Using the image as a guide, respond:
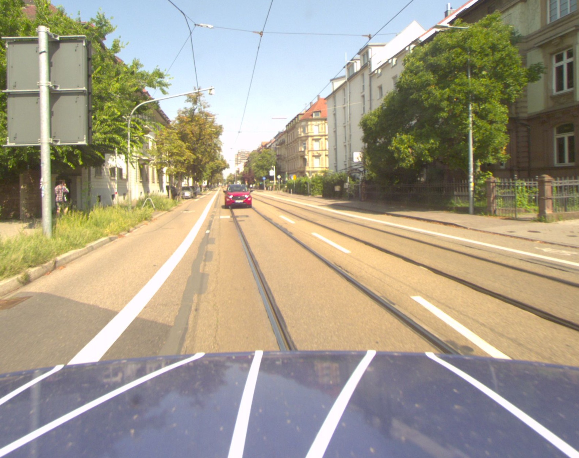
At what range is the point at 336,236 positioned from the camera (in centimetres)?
1151

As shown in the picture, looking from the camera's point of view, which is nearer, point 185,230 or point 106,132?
point 185,230

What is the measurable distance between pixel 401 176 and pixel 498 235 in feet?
39.7

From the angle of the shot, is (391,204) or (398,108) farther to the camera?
(391,204)

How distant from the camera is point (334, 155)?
5163 cm

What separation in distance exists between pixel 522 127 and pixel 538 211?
675 centimetres

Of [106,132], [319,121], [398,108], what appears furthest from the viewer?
[319,121]

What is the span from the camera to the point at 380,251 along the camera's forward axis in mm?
9026

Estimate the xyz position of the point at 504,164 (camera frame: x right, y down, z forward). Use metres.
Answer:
(10.29, -3.22, 16.88)

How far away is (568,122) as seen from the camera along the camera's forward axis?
58.1 feet

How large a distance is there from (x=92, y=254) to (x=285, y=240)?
5563 millimetres

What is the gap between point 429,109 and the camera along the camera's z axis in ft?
52.3

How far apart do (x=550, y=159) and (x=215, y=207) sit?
20.3 meters

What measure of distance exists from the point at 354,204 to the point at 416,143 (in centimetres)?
1274

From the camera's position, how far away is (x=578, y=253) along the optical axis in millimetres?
9528

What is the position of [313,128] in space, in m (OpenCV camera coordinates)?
(4.90, -22.14, 71.16)

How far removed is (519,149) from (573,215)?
5818 millimetres

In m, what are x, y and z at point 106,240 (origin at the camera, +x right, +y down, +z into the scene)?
(-5.63, 0.34, 9.76)

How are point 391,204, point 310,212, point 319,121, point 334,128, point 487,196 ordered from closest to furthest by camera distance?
1. point 487,196
2. point 310,212
3. point 391,204
4. point 334,128
5. point 319,121

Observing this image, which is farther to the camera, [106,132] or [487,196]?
[487,196]

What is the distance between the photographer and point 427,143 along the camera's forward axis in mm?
16777

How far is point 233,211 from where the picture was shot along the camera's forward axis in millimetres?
20543

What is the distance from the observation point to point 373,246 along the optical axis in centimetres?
977
